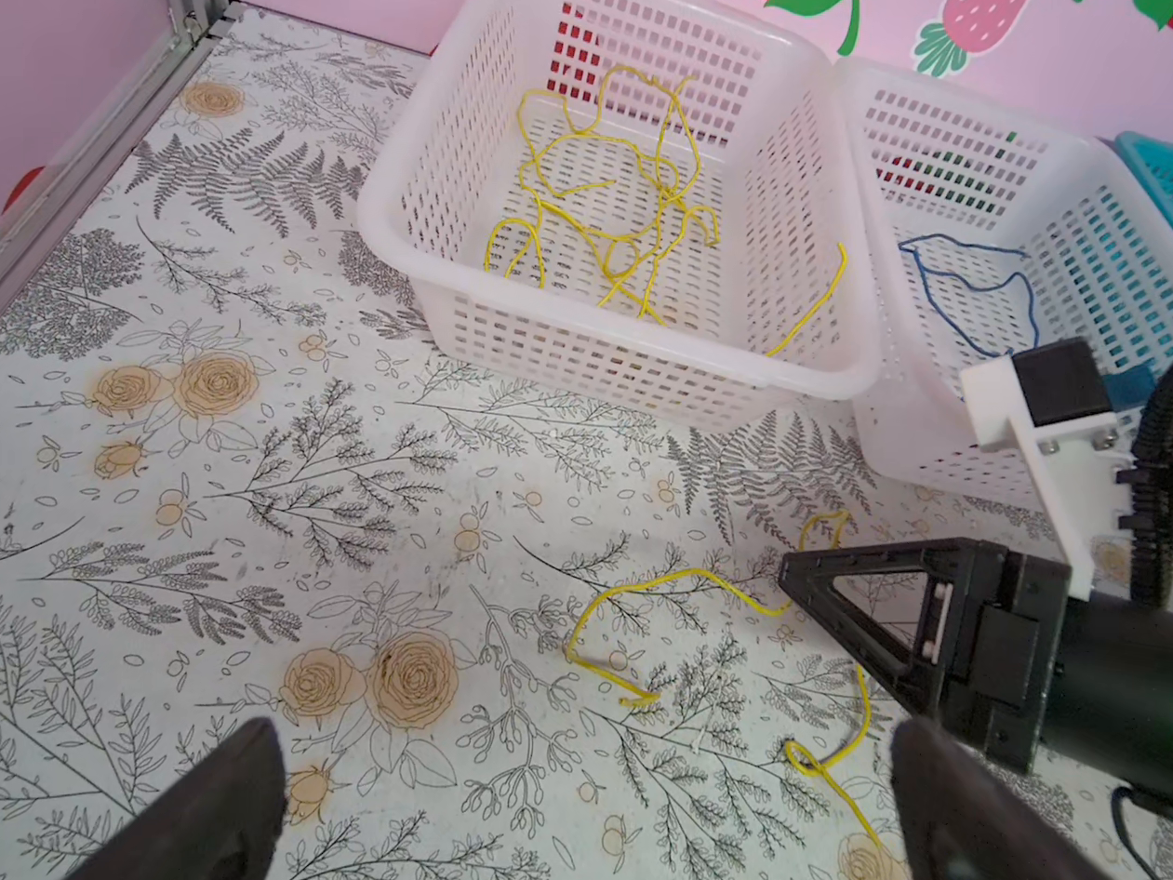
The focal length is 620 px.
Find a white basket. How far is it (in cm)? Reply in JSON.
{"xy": [553, 20], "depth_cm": 50.2}
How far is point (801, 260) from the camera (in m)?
0.40
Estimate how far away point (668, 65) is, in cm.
51.6
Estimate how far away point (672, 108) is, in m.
0.53
